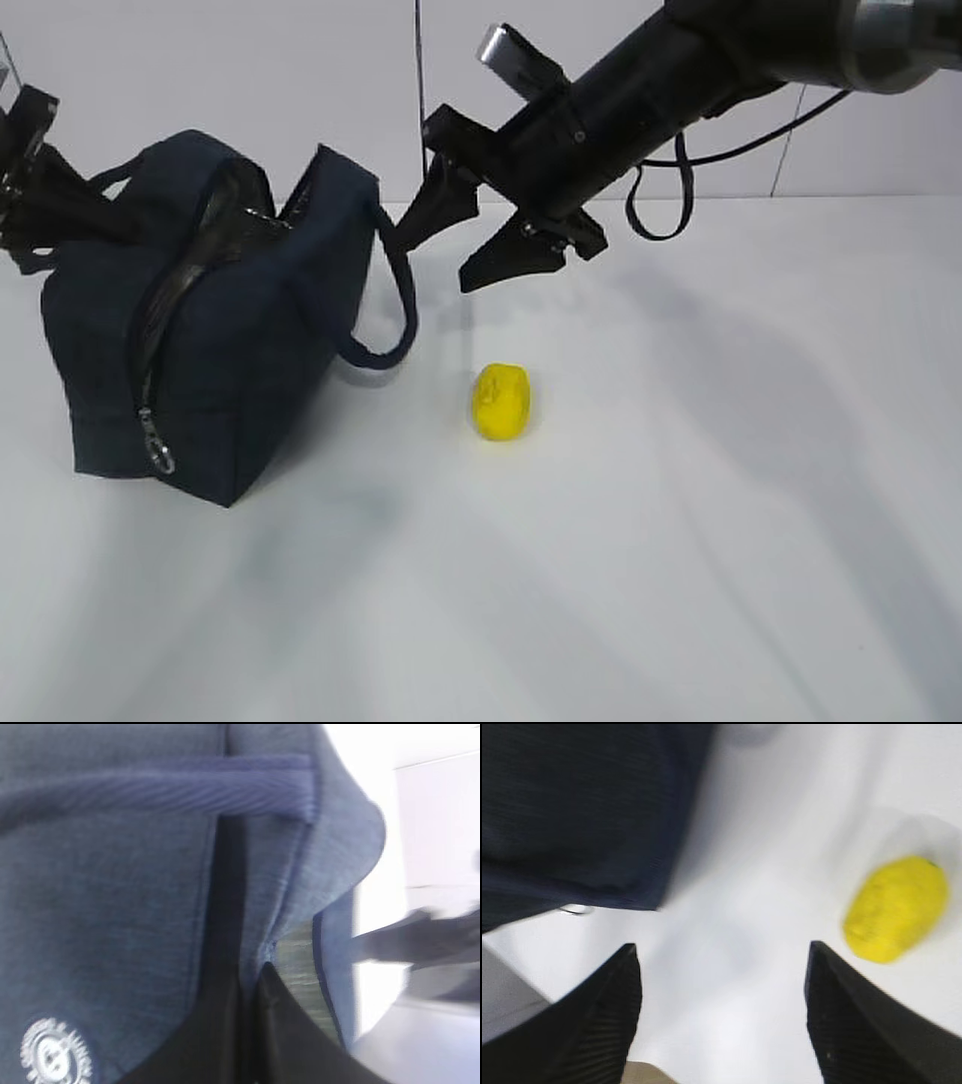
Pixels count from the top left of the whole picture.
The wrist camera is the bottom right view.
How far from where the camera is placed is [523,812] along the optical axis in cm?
20.1

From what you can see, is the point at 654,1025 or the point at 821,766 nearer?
the point at 821,766

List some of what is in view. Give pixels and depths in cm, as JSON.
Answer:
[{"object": "lemon", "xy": [895, 908], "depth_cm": 21.2}]

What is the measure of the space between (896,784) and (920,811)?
0.91 inches

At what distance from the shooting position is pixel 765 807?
30.6cm

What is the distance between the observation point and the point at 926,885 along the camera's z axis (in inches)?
8.08

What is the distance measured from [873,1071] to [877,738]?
22.4cm

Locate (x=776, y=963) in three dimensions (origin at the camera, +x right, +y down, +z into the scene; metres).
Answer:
(0.046, 0.063, 0.315)

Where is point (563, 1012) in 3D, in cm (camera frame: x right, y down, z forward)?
(-3.5, 2.6, 8.0)

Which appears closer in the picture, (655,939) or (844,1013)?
(844,1013)

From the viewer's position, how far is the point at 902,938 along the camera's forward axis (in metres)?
0.212

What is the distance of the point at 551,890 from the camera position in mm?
233

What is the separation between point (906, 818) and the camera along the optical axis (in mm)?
231

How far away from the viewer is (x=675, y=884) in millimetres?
404

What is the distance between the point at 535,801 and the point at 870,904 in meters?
0.202

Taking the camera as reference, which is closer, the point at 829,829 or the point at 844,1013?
the point at 844,1013

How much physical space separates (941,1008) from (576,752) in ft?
0.858

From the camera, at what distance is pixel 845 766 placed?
0.255 metres
